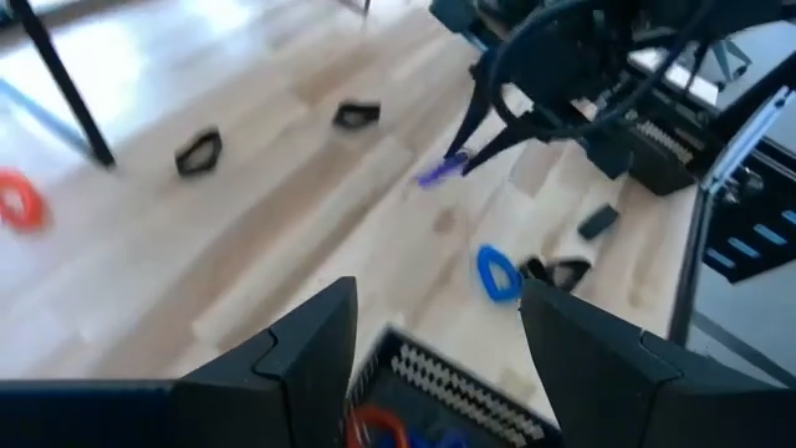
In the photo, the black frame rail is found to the left of the gripper.
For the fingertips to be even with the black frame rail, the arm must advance 176 millimetres.
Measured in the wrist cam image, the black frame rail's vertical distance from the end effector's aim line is 89 millimetres up.
